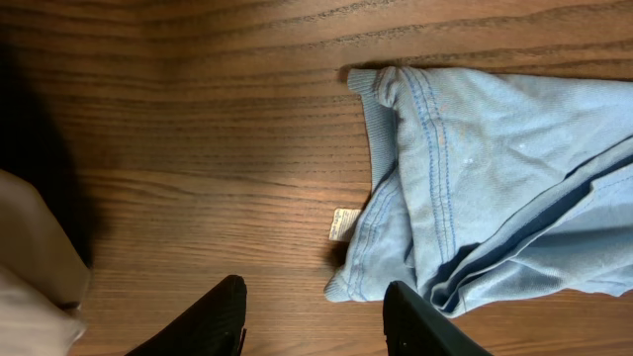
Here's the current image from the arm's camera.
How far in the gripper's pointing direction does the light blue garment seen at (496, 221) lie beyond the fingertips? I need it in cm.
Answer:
10.9
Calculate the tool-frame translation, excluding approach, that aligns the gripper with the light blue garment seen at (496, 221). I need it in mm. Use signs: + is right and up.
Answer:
(120, -47)
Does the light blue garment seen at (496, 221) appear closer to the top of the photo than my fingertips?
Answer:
yes
